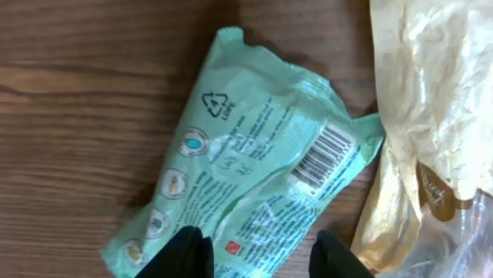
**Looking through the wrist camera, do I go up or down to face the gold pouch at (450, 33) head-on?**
up

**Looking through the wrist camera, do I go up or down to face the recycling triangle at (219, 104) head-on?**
up

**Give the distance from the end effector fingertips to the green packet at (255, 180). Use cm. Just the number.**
5.0

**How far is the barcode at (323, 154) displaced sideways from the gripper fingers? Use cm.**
2.5 to the right

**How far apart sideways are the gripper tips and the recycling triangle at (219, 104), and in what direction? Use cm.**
1.2 to the left

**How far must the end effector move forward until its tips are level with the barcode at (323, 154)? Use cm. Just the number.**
5.0

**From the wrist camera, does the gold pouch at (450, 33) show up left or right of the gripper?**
right

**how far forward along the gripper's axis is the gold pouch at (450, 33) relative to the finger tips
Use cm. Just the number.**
5.0

